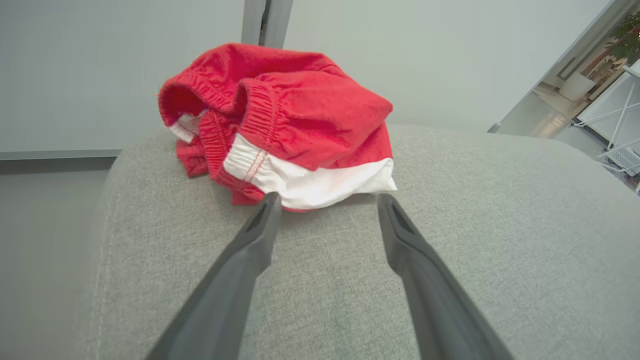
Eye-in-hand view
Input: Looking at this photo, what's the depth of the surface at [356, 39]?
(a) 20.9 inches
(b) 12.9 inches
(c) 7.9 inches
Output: (a) 20.9 inches
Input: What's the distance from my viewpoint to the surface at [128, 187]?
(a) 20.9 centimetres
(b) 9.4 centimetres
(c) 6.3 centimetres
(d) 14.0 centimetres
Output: (a) 20.9 centimetres
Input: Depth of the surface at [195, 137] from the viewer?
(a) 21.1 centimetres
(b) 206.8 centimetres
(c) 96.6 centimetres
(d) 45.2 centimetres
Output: (a) 21.1 centimetres
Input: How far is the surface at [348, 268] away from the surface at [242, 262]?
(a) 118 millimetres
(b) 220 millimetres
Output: (a) 118 millimetres
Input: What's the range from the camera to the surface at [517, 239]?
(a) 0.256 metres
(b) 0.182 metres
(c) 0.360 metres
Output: (a) 0.256 metres
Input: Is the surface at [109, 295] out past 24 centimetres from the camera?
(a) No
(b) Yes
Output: (a) No
